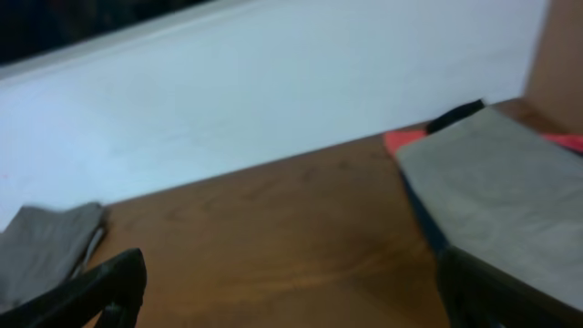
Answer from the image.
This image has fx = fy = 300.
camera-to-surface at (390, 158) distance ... 65.7 cm.
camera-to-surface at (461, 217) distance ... 47.5 cm.
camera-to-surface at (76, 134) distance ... 65.4 cm.
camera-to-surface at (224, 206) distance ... 68.2 cm.
